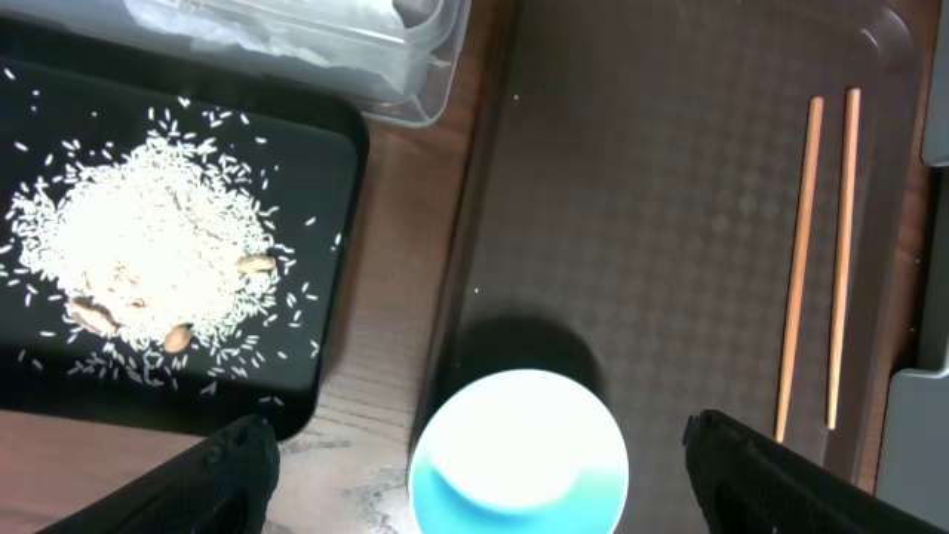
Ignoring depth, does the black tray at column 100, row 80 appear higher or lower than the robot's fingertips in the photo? higher
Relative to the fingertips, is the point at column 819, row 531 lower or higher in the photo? lower
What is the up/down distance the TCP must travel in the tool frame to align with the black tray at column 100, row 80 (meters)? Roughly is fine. up by 0.05
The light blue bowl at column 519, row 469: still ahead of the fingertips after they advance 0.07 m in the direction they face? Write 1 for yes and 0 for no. 1
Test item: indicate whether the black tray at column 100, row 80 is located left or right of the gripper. left
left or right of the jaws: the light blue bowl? right
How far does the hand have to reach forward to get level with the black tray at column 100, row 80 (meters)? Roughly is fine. 0.22
